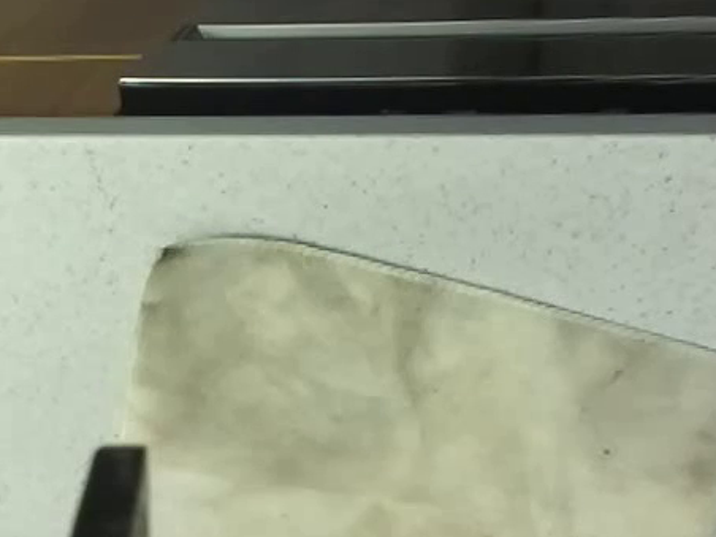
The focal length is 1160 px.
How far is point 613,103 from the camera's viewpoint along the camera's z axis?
53.3 centimetres

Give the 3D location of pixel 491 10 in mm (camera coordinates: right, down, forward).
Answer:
(73, -144, 671)

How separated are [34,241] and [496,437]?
0.23m

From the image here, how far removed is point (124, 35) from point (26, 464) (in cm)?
29.2

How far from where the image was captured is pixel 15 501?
0.59 meters

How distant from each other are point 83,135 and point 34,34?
0.894ft

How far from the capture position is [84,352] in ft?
1.80

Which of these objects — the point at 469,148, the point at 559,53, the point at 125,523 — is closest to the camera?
the point at 125,523

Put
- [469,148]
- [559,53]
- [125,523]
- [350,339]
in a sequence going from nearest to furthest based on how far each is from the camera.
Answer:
[125,523] → [469,148] → [350,339] → [559,53]

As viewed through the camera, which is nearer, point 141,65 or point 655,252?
point 655,252

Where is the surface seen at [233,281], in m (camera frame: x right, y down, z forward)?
(-0.057, 0.006, 0.528)

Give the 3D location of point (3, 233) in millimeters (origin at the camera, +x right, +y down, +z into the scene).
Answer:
(-164, -16, 526)

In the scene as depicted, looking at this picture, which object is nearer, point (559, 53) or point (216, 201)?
point (216, 201)

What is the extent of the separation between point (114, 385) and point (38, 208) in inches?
3.79

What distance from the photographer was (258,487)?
22.58 inches

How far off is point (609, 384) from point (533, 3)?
247 mm

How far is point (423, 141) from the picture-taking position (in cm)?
49.5

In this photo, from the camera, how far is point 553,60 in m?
0.57

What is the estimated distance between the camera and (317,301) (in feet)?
1.74

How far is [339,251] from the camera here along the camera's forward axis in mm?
520

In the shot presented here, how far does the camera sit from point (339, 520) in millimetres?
578

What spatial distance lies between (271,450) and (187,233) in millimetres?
119

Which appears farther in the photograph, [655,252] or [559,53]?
[559,53]
